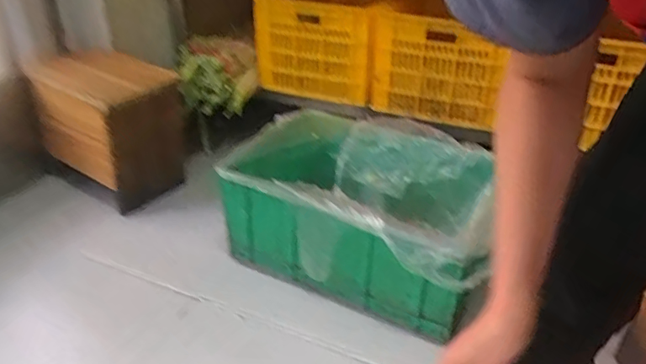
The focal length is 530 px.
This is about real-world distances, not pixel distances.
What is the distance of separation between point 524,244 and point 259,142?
83.3cm

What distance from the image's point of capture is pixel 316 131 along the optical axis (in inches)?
49.75

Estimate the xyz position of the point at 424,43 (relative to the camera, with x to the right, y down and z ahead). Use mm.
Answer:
(255, -348, 1343)

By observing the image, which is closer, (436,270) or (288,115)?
(436,270)

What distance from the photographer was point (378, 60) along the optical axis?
1.44 metres

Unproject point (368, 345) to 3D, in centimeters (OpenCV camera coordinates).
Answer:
(8.5, 30.6, 100.5)

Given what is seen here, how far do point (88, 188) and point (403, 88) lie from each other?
912 mm

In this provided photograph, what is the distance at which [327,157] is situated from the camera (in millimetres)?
1217

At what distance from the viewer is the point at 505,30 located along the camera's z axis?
403mm

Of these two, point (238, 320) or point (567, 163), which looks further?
point (238, 320)

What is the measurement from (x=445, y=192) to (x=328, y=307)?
1.197 feet

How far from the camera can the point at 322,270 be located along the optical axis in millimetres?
1069

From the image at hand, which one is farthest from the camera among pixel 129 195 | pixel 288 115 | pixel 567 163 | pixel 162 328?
pixel 129 195

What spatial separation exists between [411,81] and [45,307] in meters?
1.08

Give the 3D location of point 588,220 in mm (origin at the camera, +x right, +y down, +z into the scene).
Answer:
(275, 40, 554)

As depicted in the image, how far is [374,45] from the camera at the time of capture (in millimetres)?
1435

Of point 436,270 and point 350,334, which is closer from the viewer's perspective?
point 436,270

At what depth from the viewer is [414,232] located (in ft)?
2.94

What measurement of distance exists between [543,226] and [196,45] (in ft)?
4.96

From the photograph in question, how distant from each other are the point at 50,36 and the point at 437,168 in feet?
4.80

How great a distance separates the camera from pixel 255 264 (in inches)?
45.60

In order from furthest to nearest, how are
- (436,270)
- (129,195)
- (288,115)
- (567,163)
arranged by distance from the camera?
(129,195) → (288,115) → (436,270) → (567,163)

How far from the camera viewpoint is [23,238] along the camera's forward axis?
4.215 ft
